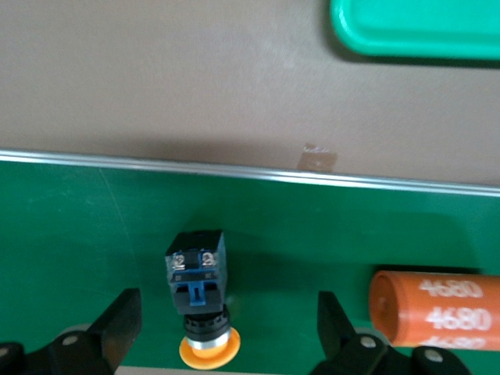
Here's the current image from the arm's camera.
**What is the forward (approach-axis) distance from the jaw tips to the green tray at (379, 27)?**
3.1 in

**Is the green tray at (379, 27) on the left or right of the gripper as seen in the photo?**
right

